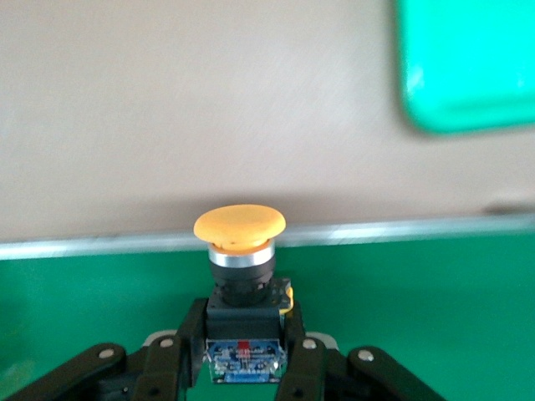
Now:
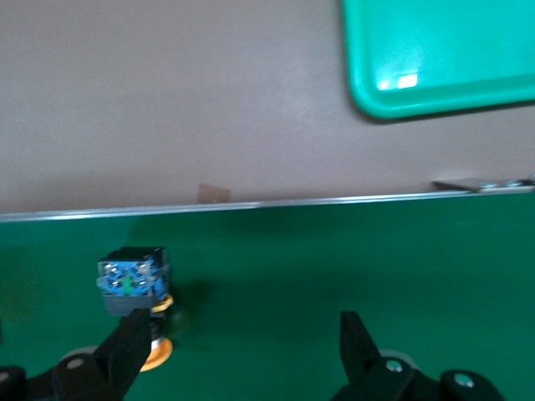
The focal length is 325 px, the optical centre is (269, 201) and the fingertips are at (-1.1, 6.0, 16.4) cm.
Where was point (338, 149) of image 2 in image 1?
[384, 166]
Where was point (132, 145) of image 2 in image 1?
[141, 160]
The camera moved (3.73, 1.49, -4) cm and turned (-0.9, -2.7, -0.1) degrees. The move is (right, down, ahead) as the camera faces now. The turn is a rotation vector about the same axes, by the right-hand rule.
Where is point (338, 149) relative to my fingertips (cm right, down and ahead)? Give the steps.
In image 1: (384, 166)
Lens distortion: small
With the camera's turn undone = (384, 166) rotated by (0.9, 2.7, 0.1) degrees = (402, 160)
Parallax in x = 402 − 338 = 64 px
Pixels from centre = 402 − 269 = 133 px
Depth = (focal length × move right − pixels from centre × move ahead) ÷ parallax = (325 × 3.73 − 133 × (-4)) ÷ 64 = (1212.25 − (-532)) ÷ 64 = 1744.25 ÷ 64 = 27.3 cm
Right of the camera = (x − centre x) × depth ÷ focal length = (338 − 269) × 27.3 ÷ 325 = 5.8 cm
Down from the camera = (y − centre y) × depth ÷ focal length = (149 − 201) × 27.3 ÷ 325 = -4.4 cm
From the fingertips = (right, down, depth) − fingertips = (5.8, -4.4, 27.3) − (-1.1, 6.0, 16.4) = (6.9, -10.4, 10.9) cm
Would the fingertips close on that exact spot? no
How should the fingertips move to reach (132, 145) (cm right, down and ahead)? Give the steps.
In image 1: (141, 160)
Lens distortion: small
With the camera's turn undone = (141, 160) rotated by (0.9, 2.7, 0.1) degrees = (158, 155)
Parallax in x = 158 − 132 = 26 px
Pixels from centre = 158 − 269 = -111 px
Depth = (focal length × move right − pixels from centre × move ahead) ÷ parallax = (325 × 3.73 − (-111) × (-4)) ÷ 26 = (1212.25 − 444) ÷ 26 = 768.25 ÷ 26 = 29.5 cm
Right of the camera ≈ -12.6 cm
Down from the camera ≈ -5.1 cm
From the fingertips = (right, down, depth) − fingertips = (-12.6, -5.1, 29.5) − (-1.1, 6.0, 16.4) = (-11.5, -11.1, 13.1) cm
Would the fingertips close on that exact spot? no
